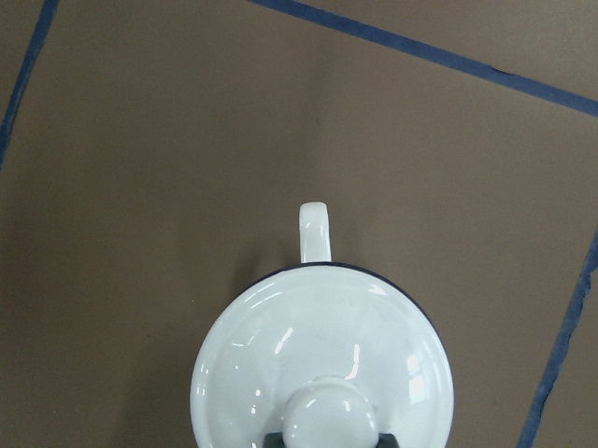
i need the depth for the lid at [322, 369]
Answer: Roughly 6.9 in
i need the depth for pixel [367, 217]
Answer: Roughly 11.2 in
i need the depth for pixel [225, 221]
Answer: Roughly 11.4 in
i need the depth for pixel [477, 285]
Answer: Roughly 11.1 in
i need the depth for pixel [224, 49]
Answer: Roughly 11.4 in
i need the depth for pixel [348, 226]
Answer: Roughly 11.2 in
